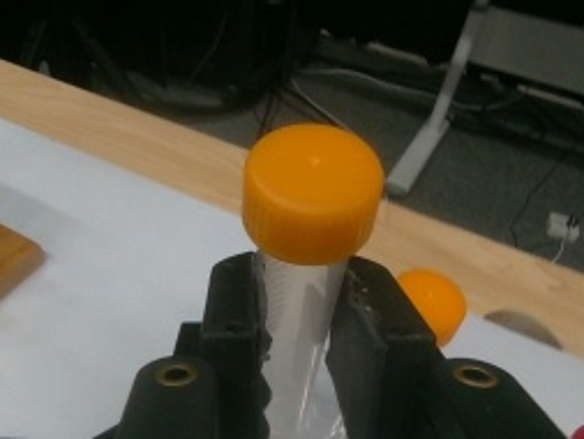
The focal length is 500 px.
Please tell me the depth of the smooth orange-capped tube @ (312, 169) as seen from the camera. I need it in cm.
6.1
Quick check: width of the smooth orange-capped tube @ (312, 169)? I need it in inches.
0.6
